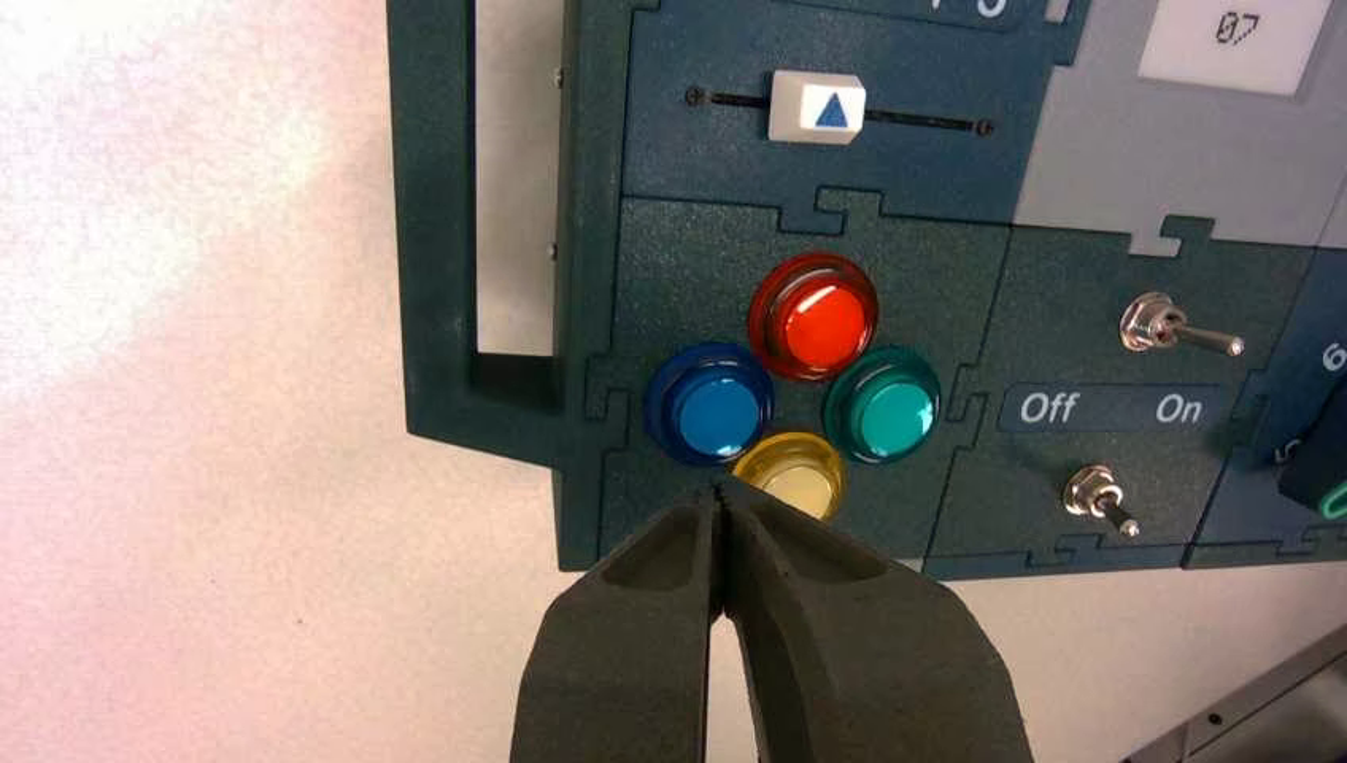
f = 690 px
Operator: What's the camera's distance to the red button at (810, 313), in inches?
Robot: 6.4 in
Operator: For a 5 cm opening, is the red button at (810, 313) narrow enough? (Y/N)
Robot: Y
